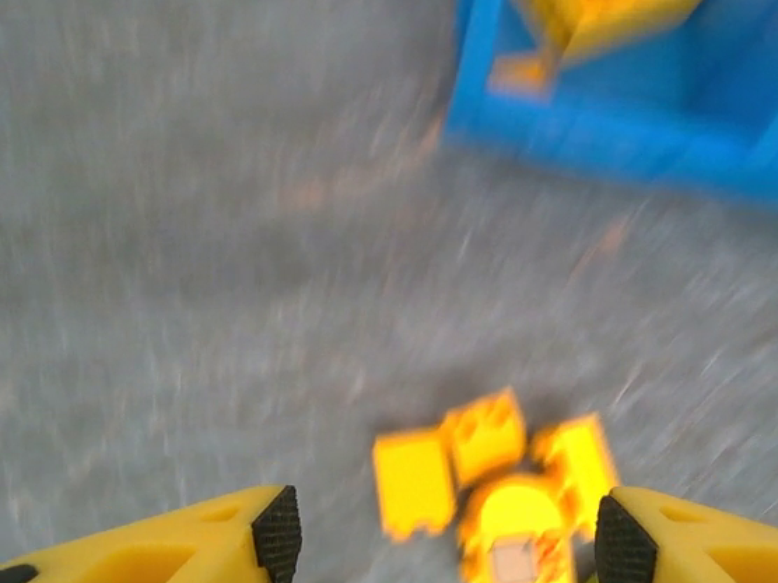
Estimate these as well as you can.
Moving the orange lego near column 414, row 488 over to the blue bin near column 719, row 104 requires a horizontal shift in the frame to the right.
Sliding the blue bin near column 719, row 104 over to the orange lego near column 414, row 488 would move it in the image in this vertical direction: down.
